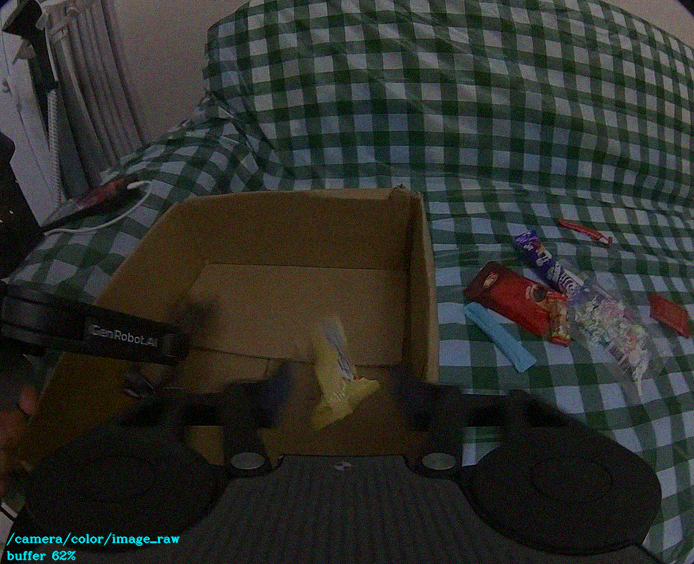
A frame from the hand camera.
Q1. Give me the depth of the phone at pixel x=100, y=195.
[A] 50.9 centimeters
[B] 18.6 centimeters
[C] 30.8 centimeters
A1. C

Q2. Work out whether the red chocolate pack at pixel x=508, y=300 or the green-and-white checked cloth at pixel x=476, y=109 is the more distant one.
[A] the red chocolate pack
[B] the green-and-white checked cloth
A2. B

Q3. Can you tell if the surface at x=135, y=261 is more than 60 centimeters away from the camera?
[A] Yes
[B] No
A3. B

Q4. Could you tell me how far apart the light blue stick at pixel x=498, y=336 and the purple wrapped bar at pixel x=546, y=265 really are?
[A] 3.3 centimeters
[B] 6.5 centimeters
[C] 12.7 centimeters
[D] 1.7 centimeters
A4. C

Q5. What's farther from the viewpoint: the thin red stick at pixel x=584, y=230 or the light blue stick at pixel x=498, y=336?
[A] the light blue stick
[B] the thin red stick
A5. B

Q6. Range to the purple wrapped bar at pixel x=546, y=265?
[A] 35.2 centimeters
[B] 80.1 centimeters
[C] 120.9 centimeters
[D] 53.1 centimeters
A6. A

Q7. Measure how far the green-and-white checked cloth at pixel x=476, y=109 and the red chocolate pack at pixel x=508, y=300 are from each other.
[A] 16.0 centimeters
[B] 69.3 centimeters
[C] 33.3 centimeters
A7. C

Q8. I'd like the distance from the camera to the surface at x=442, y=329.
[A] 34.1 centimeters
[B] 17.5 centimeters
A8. A

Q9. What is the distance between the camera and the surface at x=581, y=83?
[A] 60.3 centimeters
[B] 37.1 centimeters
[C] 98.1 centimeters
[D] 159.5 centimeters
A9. B

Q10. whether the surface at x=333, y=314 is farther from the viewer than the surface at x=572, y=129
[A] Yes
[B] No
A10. B

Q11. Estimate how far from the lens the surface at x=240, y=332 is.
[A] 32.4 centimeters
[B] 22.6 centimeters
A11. A

